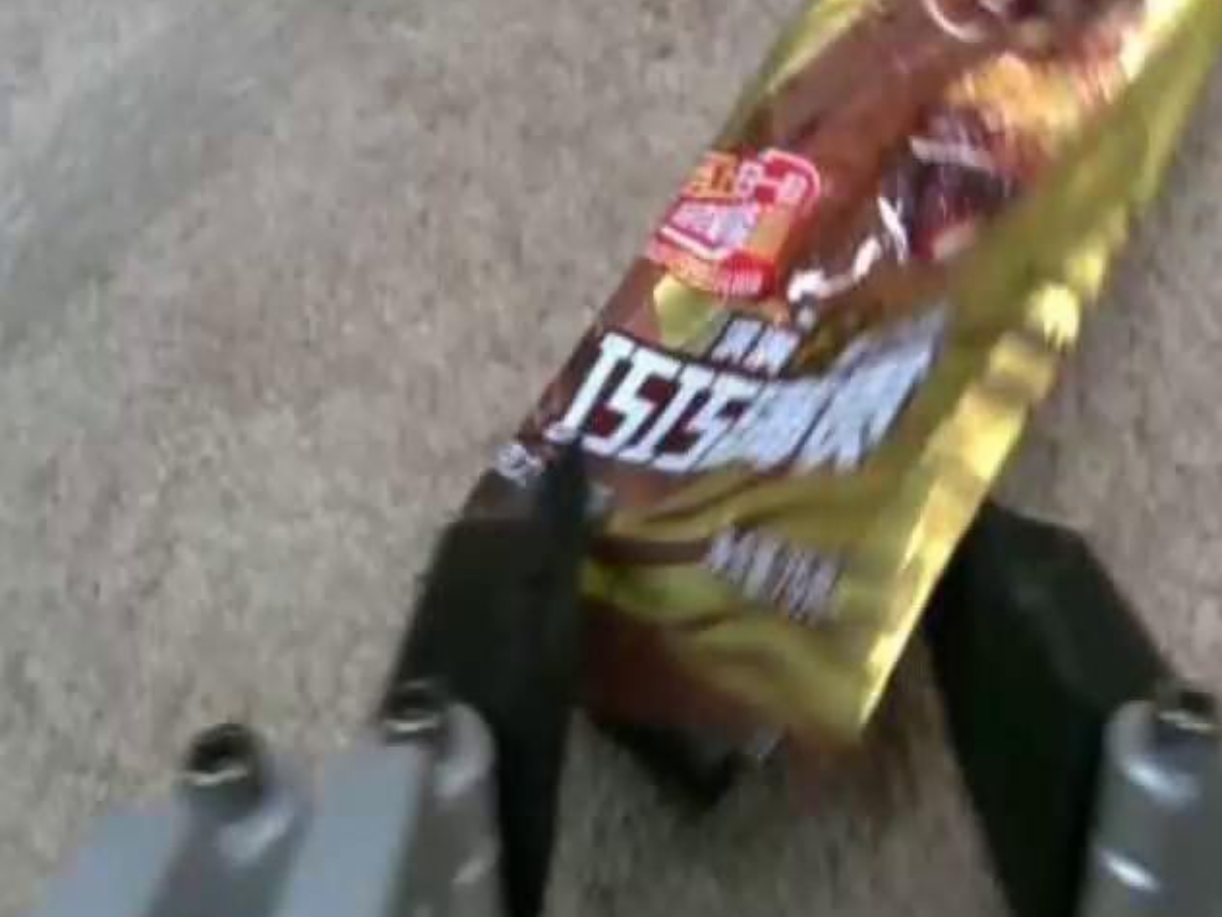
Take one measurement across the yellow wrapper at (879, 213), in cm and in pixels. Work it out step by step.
Real span: about 5.1 cm
Opposite edges: (728, 129), (1083, 326)
Span in the image = sqrt((1083 - 728)^2 + (326 - 129)^2) = 406 px
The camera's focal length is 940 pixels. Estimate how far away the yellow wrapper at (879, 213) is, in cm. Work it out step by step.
Depth = focal length * real span / span in the image = 940 * 5.1 / 406 = 11.8 cm
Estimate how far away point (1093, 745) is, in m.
0.083
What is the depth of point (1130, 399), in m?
0.132
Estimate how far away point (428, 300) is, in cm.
16.0
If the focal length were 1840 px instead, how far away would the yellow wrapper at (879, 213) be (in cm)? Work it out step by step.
Depth = focal length * real span / span in the image = 1840 * 5.1 / 406 = 23.1 cm
